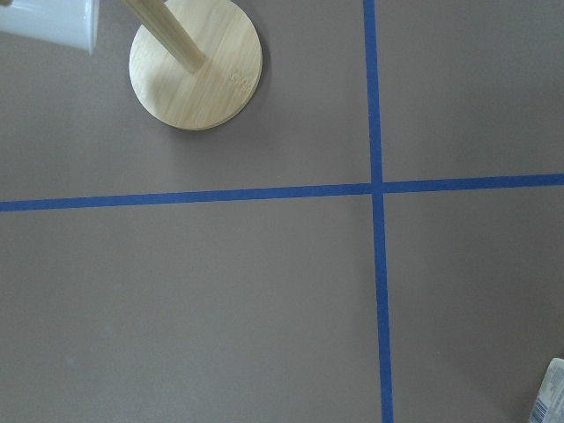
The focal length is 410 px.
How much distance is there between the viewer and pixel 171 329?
0.39 metres

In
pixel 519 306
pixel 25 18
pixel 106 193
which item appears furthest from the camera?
pixel 106 193

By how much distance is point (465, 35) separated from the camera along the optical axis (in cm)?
36.1

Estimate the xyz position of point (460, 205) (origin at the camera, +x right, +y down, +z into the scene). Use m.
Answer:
(0.156, -0.007, 0.359)

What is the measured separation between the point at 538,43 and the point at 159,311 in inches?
16.50

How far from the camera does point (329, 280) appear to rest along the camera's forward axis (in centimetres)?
37.2

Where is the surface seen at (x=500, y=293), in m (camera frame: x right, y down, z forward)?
(0.188, 0.069, 0.353)

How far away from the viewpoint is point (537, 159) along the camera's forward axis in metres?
0.35

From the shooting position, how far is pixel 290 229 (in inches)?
14.88

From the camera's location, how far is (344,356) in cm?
37.0

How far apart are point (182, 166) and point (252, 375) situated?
0.679 feet

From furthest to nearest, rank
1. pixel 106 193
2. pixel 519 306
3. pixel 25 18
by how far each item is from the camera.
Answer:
pixel 106 193, pixel 519 306, pixel 25 18

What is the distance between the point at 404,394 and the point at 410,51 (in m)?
0.30

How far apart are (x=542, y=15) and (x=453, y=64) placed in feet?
0.28

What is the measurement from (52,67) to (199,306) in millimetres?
282

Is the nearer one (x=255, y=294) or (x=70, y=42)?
(x=70, y=42)

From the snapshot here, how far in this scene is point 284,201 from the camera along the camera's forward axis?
0.38 meters

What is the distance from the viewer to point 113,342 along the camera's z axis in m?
0.40

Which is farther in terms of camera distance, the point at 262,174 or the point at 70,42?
the point at 262,174

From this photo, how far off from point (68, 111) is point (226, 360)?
11.43 inches

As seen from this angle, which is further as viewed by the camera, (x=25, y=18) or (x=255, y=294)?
(x=255, y=294)

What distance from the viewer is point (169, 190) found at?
1.293 feet

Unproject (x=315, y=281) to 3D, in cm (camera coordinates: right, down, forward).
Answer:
(3.1, 6.2, 37.4)
